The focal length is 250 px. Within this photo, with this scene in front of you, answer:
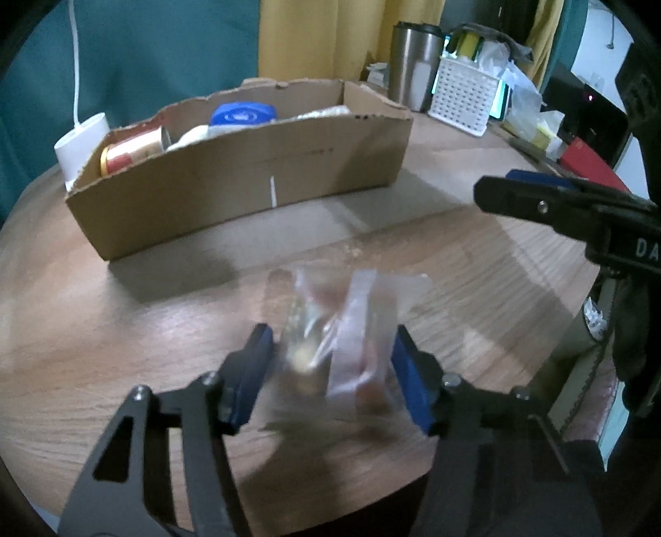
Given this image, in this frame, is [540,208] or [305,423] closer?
[540,208]

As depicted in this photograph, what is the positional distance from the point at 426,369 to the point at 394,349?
0.086 feet

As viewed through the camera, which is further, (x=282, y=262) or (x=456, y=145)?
(x=456, y=145)

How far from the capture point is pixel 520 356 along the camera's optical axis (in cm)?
12.5

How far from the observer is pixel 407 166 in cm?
23.9

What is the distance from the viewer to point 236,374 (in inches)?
3.09

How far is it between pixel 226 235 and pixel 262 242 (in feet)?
0.09

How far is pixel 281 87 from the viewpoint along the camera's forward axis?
20.3cm

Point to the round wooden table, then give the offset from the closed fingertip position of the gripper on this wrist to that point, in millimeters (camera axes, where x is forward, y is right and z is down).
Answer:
(124, 322), offset (-11, -130, 0)

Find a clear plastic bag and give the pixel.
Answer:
(343,331)

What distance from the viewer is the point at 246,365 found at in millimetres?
84

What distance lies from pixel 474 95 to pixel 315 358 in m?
0.41

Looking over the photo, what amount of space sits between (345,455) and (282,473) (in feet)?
0.10

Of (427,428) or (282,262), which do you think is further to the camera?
(282,262)

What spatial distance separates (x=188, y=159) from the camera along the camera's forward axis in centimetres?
11.7

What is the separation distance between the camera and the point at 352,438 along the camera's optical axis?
0.327ft

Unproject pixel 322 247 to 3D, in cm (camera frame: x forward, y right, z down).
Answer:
(16.6, -0.4, -1.3)

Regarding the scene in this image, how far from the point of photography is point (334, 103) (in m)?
0.24

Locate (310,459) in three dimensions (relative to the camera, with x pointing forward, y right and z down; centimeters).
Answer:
(9.2, -0.9, 8.9)
